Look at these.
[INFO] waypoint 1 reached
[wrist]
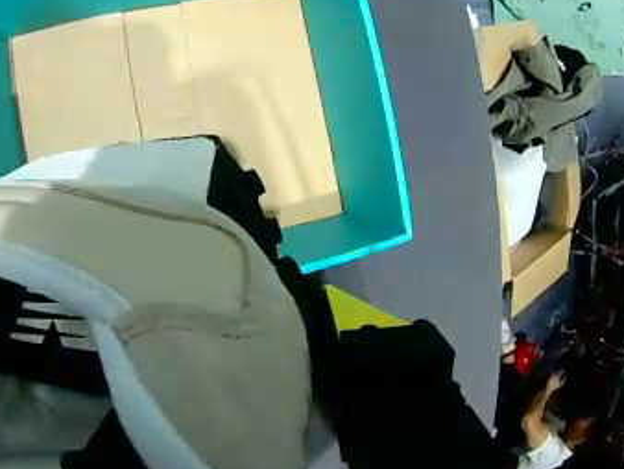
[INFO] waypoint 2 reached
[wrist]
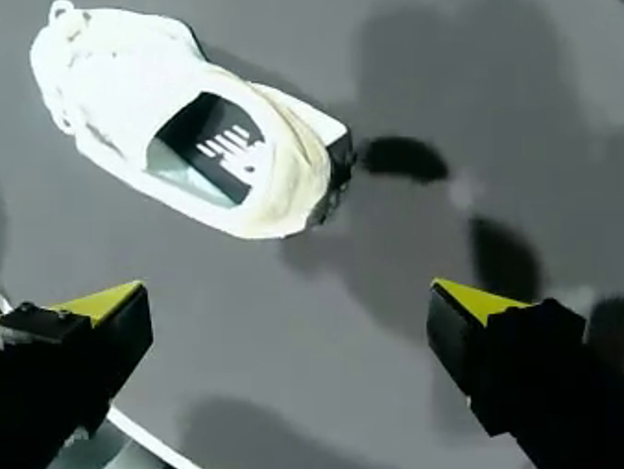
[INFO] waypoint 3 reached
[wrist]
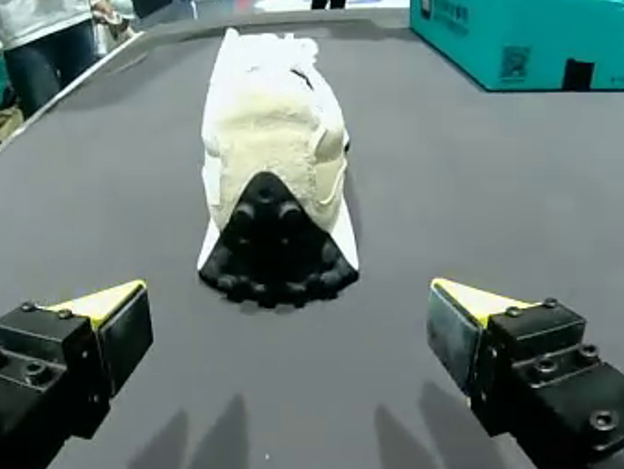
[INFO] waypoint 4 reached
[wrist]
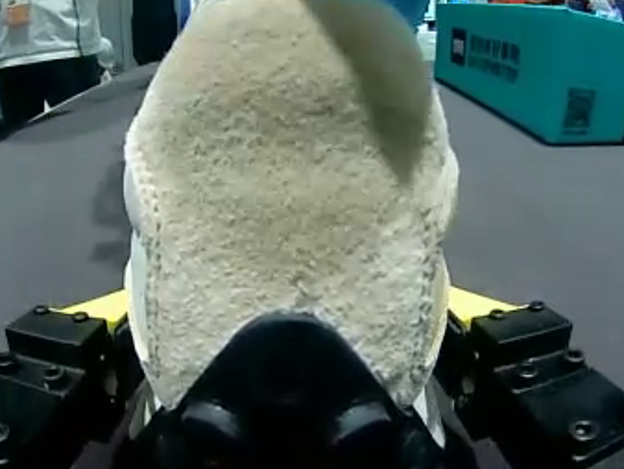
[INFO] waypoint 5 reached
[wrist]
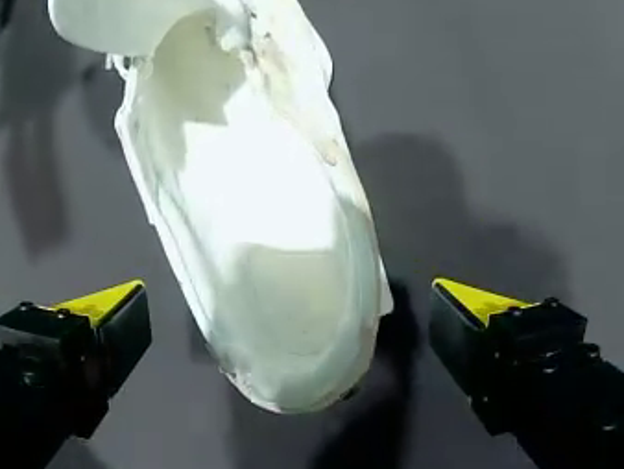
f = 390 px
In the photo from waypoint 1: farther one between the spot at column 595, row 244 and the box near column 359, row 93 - the spot at column 595, row 244
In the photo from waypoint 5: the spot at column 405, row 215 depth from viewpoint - 0.229 metres
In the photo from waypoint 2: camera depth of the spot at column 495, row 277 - 0.272 metres
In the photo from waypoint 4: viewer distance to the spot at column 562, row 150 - 0.334 metres
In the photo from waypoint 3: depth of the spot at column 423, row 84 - 0.462 metres
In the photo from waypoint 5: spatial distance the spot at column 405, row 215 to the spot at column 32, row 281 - 0.274 metres
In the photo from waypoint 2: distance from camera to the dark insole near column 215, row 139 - 0.247 metres
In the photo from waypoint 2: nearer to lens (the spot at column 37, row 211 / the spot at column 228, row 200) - the spot at column 228, row 200
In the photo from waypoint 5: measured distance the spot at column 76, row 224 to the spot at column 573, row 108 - 0.361 metres
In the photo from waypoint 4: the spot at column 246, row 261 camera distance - 0.057 metres
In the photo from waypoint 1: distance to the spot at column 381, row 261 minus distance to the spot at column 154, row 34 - 0.158 metres
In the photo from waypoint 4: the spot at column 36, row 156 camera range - 0.307 metres
